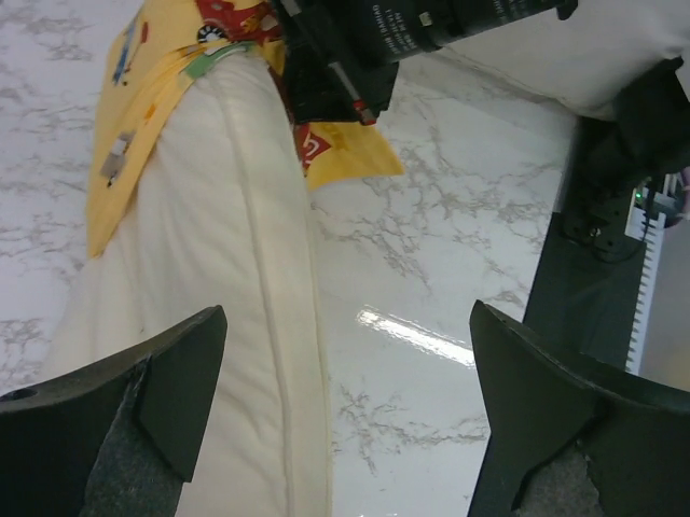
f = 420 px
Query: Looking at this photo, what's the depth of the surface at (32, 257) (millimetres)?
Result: 417mm
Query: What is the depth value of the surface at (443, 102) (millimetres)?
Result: 515mm
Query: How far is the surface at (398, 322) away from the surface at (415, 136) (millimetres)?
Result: 221mm
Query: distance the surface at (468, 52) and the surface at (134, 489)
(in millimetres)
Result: 521mm
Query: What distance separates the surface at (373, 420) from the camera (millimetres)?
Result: 399mm
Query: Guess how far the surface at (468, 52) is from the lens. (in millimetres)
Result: 484mm
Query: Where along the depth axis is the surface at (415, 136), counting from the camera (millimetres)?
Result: 497mm
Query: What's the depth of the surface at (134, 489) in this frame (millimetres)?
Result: 92mm
